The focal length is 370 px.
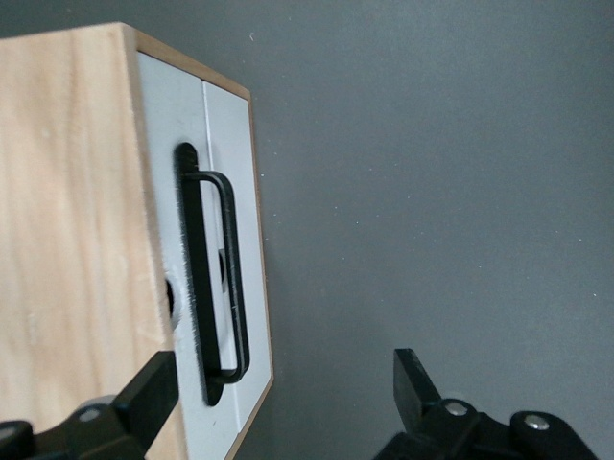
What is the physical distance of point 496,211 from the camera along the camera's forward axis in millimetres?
383

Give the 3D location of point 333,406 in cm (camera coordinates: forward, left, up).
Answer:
(45.7, -2.9, -21.4)

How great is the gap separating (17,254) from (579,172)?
480mm

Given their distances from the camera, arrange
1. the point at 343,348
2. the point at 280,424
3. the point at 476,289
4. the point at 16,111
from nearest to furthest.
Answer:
the point at 16,111, the point at 476,289, the point at 343,348, the point at 280,424

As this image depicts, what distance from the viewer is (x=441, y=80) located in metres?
0.371

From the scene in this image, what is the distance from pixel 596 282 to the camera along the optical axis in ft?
1.236

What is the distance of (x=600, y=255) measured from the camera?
0.372 m

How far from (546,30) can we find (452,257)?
9.21 inches

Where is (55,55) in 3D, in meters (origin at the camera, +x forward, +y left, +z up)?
(0.214, 0.148, 0.104)

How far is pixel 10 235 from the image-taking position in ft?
0.797

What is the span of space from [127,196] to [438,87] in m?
0.310

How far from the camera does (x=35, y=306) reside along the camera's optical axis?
0.249 m

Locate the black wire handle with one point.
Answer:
[230, 278]

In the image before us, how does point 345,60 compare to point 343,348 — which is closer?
point 345,60

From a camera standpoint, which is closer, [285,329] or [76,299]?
[76,299]

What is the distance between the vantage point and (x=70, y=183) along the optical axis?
227 millimetres

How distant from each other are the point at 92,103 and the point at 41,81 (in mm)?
36

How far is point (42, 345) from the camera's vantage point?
25.4 centimetres
